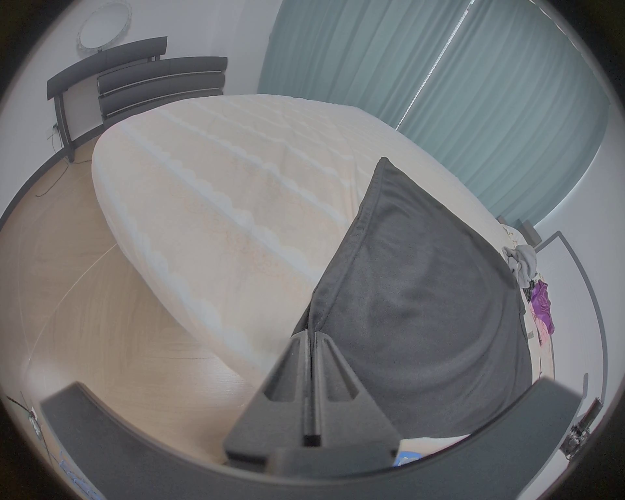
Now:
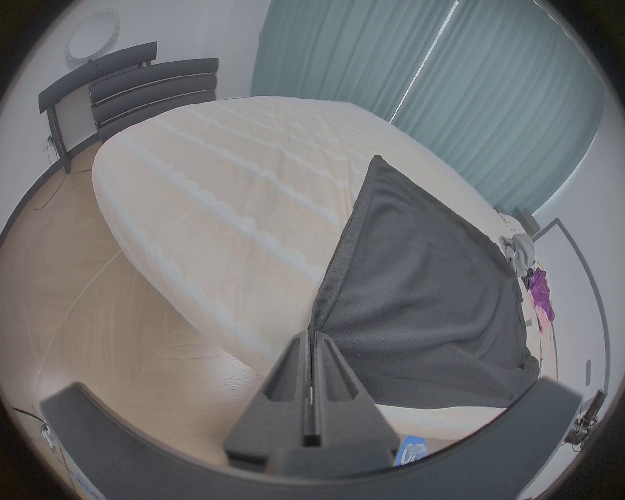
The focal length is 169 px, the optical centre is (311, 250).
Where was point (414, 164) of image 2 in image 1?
[420, 169]
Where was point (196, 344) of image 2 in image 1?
[188, 343]
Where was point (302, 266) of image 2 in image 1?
[301, 266]
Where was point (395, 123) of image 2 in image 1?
[401, 130]
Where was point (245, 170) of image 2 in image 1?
[247, 162]
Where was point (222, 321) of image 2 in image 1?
[209, 322]
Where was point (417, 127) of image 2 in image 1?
[423, 134]
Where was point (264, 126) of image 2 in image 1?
[269, 122]
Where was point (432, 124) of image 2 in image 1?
[438, 133]
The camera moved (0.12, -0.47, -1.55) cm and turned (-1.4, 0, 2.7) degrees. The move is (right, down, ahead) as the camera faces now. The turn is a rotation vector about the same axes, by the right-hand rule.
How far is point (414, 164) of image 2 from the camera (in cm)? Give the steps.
Same point in image 1: (420, 169)
Lens distortion: too large to triangulate
Depth by eye ~ 48.7 cm
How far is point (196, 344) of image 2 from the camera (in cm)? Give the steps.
Same point in image 1: (188, 343)
Lens distortion: too large to triangulate
Depth by eye ~ 39.8 cm
